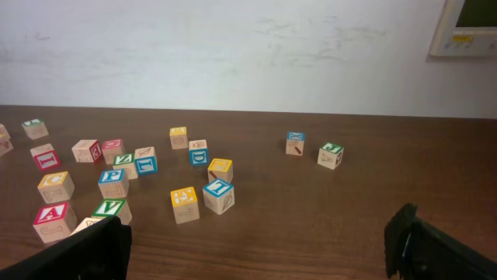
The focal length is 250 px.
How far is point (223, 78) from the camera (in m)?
0.605
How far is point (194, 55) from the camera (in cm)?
58.4
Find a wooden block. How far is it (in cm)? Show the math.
Location: (218, 190)
Edge pixels: (206, 205), (232, 185)
Apparent size = √((232 - 206)² + (205 - 185)²) = 33 px
Physical size ≈ 4.6 cm
Distance = focal length · physical size / apparent size = 250 · 4.6 / 33 = 34.8 cm
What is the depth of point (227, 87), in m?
0.614
